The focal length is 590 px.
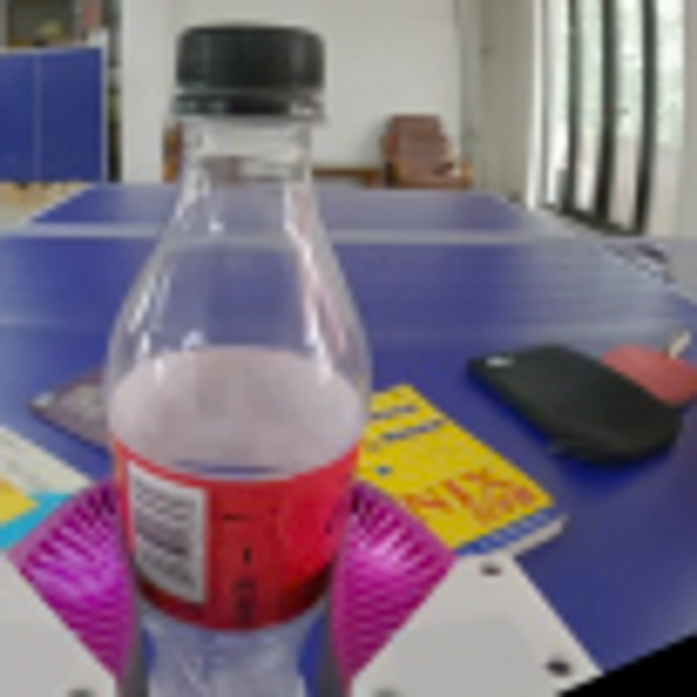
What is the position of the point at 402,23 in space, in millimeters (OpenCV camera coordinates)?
(678, -3256, 5414)

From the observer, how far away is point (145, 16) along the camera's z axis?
15.556 ft

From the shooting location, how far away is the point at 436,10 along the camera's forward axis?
17.731 feet

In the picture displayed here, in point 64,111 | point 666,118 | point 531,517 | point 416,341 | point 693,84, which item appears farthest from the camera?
point 64,111

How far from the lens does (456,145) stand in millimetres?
6023

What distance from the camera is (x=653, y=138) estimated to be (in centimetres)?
378.2

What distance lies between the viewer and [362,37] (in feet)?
17.75

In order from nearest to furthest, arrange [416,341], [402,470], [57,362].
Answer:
[402,470]
[57,362]
[416,341]

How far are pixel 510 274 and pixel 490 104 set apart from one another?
539.9 cm

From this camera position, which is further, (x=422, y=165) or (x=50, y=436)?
(x=422, y=165)

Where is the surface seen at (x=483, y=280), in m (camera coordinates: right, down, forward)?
(0.263, -0.122, 1.118)

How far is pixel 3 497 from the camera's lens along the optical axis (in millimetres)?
420

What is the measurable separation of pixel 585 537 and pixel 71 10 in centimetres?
869.0

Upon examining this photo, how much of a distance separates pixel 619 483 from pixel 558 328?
16.08 inches

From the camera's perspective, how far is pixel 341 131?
5.79m

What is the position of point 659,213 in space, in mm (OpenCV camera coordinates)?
(2357, -863, 3866)

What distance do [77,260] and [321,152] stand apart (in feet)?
16.81

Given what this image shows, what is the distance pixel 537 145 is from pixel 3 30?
7281 mm

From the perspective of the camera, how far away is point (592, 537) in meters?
0.45

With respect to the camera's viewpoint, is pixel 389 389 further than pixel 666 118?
No

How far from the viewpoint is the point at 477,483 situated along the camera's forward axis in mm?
492

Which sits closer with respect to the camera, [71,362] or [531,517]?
[531,517]

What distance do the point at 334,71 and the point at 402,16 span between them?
3.082 feet
